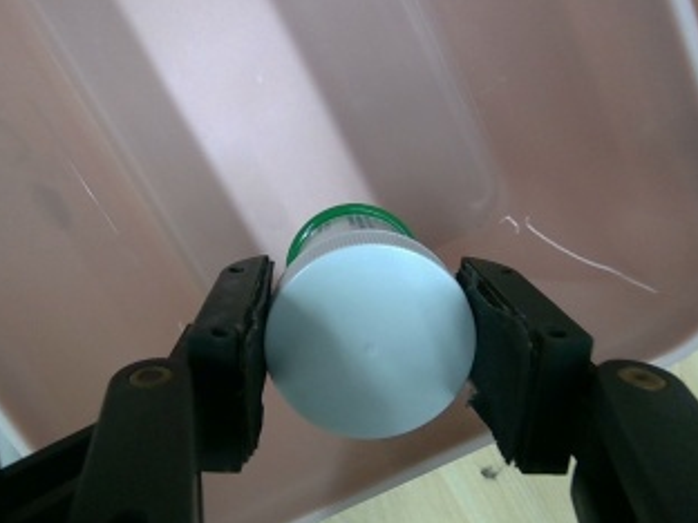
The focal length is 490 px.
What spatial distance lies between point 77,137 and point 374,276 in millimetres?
183

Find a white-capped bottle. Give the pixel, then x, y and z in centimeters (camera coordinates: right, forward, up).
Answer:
(368, 336), at (0.3, 8.3, -1.3)

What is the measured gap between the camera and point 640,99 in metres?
0.102

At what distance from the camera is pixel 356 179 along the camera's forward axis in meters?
0.214

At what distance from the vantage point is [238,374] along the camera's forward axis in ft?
0.229

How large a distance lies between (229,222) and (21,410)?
0.123 metres

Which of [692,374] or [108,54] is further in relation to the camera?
[692,374]

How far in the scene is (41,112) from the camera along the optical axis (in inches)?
7.90

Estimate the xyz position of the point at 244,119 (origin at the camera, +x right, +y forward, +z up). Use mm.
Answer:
(-45, 207, 61)

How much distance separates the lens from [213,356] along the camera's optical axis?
0.069 metres

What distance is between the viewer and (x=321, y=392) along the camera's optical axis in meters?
0.084

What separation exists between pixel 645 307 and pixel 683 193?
0.027 m

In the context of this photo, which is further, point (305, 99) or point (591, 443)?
point (305, 99)

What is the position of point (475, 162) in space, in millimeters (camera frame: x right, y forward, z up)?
(55, 215, 43)

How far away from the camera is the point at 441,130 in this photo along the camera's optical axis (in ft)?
0.692

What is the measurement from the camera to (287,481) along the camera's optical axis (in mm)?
122

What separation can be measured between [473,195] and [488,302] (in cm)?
14.3

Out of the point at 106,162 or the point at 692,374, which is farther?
the point at 692,374
